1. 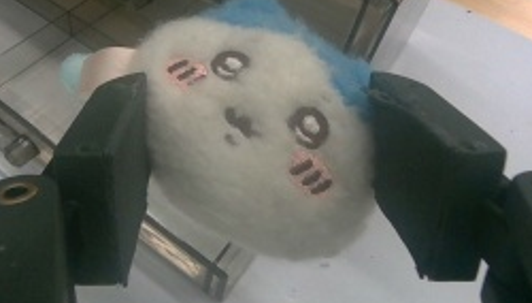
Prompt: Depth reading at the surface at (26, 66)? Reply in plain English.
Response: 230 millimetres.

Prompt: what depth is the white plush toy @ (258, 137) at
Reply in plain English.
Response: Estimated at 89 millimetres.

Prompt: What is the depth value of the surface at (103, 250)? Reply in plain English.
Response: Approximately 71 millimetres.

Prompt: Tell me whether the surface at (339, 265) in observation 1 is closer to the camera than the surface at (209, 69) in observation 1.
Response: No

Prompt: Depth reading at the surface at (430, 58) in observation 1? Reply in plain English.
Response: About 295 millimetres from the camera.

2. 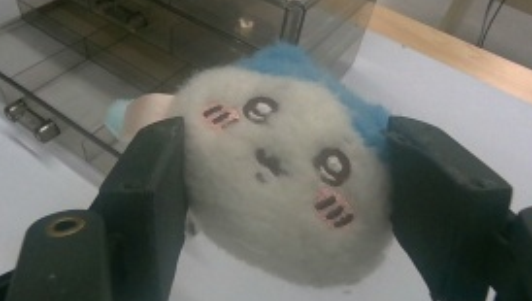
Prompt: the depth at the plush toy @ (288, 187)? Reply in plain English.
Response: Maybe 89 millimetres.

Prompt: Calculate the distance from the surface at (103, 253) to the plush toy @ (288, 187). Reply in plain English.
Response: Straight line: 41 millimetres.

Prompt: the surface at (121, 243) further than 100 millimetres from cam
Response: No

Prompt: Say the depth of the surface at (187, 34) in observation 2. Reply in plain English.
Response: Maybe 243 millimetres.

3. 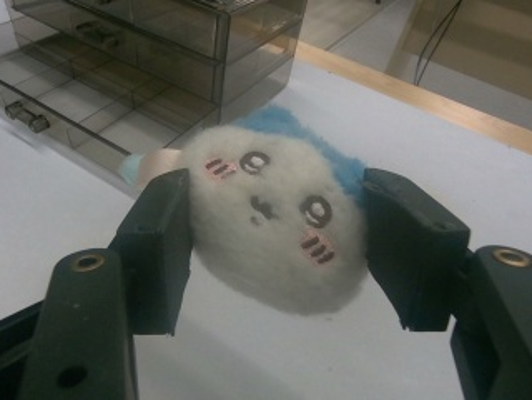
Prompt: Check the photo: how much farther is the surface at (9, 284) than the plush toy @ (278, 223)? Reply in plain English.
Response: by 93 millimetres

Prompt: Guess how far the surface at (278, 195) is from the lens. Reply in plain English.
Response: Maybe 92 millimetres.

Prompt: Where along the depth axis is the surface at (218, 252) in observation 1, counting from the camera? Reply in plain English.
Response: Its depth is about 174 millimetres.

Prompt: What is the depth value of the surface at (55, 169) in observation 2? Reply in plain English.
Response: 236 millimetres, roughly.

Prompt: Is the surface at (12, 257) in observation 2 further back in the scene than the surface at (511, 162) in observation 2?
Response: No

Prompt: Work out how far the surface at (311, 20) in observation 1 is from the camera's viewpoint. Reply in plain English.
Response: Approximately 165 millimetres.

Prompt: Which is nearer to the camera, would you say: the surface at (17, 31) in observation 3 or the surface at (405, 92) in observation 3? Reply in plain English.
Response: The surface at (17, 31) in observation 3, by the look of it.

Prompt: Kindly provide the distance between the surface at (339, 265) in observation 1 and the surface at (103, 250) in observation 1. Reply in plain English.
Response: Just about 145 millimetres.

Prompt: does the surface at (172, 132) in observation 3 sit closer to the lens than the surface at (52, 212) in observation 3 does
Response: No

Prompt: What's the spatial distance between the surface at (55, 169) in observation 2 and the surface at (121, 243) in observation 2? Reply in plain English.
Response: It comes to 191 millimetres.

